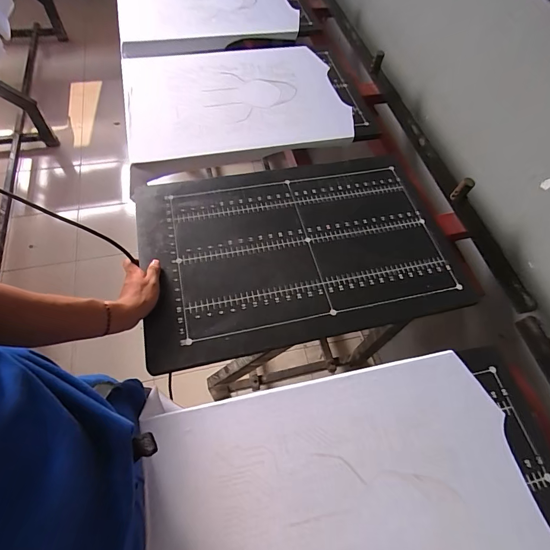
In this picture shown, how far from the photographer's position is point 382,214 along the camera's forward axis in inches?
28.64

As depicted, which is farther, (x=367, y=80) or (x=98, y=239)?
(x=98, y=239)

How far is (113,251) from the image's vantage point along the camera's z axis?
2077 mm

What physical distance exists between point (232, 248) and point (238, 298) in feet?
0.360

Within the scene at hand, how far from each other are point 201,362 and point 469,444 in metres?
0.425

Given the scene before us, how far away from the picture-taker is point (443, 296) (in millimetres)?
645

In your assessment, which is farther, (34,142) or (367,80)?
(34,142)

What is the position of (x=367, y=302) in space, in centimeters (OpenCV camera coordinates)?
(16.8, 5.0, 62.6)

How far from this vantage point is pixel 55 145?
222.0 centimetres

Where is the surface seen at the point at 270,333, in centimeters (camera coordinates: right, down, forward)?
(-0.7, 9.8, 58.1)

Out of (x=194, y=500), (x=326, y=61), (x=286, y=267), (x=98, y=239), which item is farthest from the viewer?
(x=98, y=239)

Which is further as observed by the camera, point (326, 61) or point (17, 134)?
point (17, 134)

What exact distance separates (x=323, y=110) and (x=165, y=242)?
0.567 m

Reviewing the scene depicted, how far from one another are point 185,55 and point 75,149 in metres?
1.513

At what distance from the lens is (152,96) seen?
2.967ft

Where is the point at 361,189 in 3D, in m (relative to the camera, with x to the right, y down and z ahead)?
(0.196, -0.193, 0.776)

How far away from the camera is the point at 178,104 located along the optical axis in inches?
35.44

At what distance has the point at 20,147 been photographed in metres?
2.175

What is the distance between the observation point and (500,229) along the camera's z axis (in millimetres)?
722

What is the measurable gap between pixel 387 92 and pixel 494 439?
90.5 centimetres

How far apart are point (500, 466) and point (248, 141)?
30.76 inches

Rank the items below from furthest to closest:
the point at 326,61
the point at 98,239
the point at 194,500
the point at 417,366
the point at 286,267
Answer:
1. the point at 98,239
2. the point at 326,61
3. the point at 286,267
4. the point at 417,366
5. the point at 194,500

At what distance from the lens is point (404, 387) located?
54.6 cm
